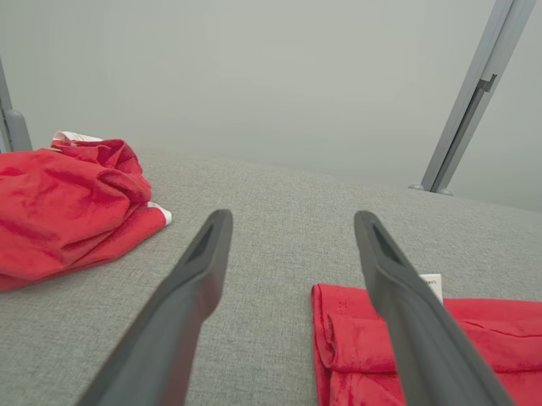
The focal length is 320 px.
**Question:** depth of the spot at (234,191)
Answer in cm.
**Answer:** approx. 35.7 centimetres

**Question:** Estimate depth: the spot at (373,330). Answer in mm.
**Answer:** approx. 189 millimetres

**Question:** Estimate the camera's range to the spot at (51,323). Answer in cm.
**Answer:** approx. 20.7 centimetres

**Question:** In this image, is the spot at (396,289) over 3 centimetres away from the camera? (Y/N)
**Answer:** Y

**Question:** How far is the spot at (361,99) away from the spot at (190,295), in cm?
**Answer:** approx. 64.7 centimetres

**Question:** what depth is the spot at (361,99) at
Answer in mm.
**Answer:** approx. 644 millimetres

